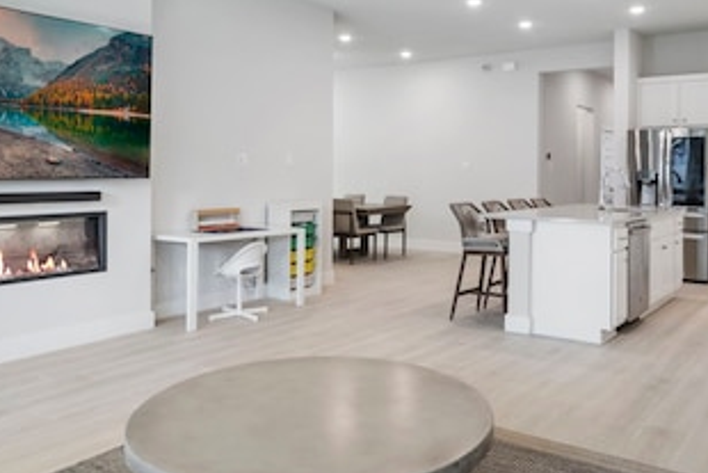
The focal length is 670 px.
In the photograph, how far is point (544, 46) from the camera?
29.5 feet

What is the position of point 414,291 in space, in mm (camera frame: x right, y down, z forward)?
(642, 542, 6939)

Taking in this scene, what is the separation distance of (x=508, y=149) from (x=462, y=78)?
4.41 ft

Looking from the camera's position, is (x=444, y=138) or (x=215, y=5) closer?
(x=215, y=5)

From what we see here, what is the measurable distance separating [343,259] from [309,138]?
104 inches

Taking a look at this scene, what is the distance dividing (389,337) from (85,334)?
2.18 meters

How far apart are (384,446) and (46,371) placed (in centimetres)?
301

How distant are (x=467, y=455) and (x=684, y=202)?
21.3ft

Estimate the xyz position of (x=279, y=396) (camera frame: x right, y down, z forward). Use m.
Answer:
(-0.26, 0.56, 2.46)

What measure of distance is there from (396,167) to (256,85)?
4.52m

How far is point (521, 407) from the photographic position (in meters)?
3.58

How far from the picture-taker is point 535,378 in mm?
4056

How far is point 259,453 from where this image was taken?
6.52 ft

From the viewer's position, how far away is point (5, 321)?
4509mm

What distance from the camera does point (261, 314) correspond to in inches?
229

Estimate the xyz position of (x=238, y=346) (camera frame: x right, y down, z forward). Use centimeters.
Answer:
(-80, 75, 485)

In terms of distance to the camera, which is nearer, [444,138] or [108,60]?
[108,60]

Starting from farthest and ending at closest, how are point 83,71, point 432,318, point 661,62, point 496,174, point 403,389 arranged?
point 496,174, point 661,62, point 432,318, point 83,71, point 403,389

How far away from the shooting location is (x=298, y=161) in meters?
6.98

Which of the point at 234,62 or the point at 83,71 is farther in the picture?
the point at 234,62

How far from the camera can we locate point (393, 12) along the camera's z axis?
23.5ft

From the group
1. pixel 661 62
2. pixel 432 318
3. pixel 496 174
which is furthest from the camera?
pixel 496 174

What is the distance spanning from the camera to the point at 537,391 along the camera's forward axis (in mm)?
3820
